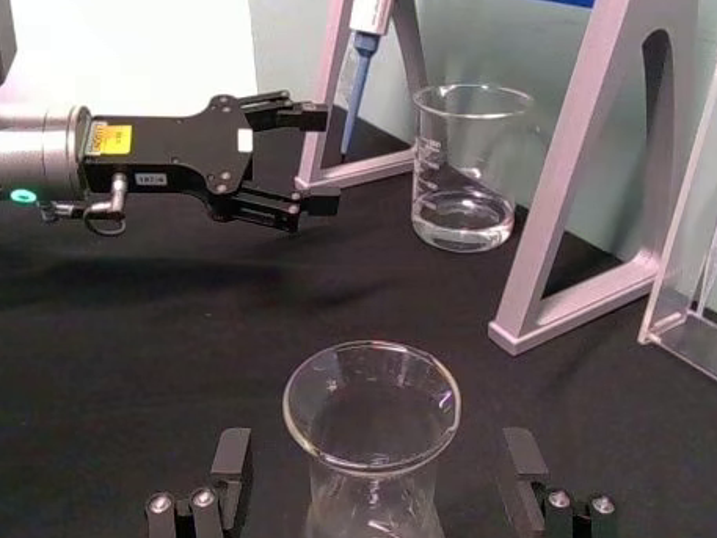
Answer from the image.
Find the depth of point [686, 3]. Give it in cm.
33.1
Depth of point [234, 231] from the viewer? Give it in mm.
533
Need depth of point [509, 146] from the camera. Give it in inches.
18.2
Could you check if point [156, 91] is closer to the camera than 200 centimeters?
yes
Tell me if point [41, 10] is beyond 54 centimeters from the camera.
yes
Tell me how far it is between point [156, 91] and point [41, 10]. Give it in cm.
20.3
